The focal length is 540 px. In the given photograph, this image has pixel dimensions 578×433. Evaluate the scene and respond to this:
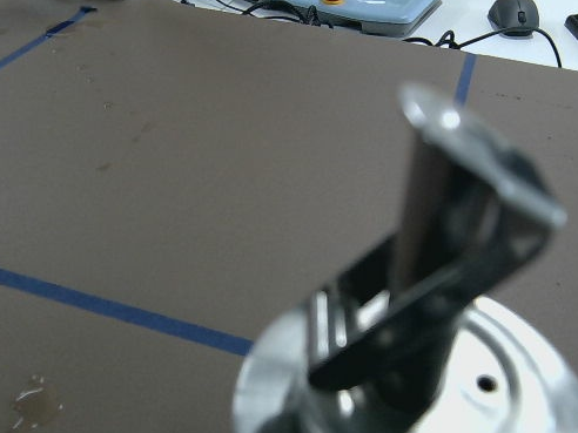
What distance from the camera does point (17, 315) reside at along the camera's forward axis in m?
0.291

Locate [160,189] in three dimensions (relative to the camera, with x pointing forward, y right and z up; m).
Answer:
(0.373, -0.087, 0.018)

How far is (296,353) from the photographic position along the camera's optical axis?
199 millimetres

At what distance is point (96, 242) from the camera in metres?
0.333

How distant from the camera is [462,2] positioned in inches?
36.22

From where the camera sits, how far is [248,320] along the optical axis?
11.41 inches

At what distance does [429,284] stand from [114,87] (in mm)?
401

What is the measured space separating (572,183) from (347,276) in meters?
0.276

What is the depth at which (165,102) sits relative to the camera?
45.9 centimetres

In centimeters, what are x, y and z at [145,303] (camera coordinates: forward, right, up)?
(29.8, -7.8, -4.7)

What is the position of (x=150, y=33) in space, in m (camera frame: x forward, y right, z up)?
(0.562, -0.139, 0.185)

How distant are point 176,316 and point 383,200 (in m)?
0.160

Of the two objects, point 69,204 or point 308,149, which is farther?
point 308,149

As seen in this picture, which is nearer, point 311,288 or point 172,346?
point 172,346

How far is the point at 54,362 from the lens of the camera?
0.269 metres

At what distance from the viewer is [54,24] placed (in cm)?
57.0

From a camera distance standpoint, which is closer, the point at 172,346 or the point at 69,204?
the point at 172,346

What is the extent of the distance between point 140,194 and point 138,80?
0.162 m

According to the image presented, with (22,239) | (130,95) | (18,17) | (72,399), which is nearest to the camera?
(72,399)

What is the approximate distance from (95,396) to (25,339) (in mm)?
53

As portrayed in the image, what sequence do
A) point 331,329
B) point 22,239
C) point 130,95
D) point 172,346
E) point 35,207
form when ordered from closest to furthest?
point 331,329, point 172,346, point 22,239, point 35,207, point 130,95

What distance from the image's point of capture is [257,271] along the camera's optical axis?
31.7cm

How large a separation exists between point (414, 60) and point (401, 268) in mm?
416
